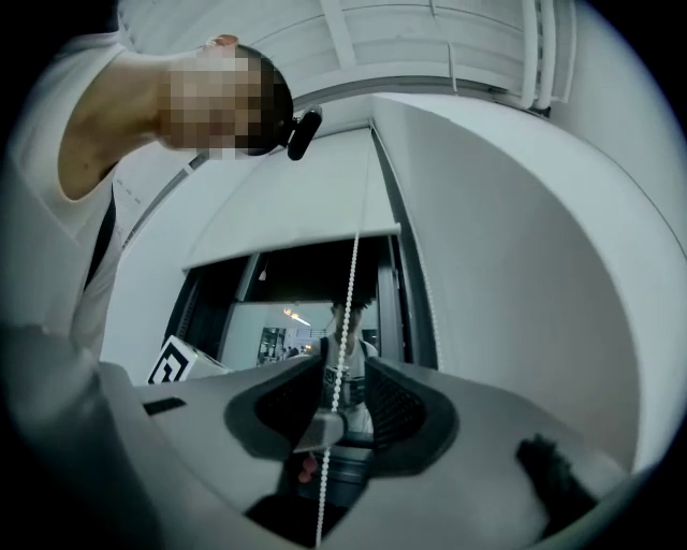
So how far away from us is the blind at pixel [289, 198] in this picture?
about 49.6 cm
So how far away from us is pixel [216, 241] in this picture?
about 48.5 cm
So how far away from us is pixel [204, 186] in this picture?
about 55.1 cm
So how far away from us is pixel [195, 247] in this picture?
about 51.7 cm
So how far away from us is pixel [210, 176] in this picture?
about 57.7 cm
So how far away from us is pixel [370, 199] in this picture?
about 38.8 cm
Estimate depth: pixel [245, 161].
about 78.1 cm
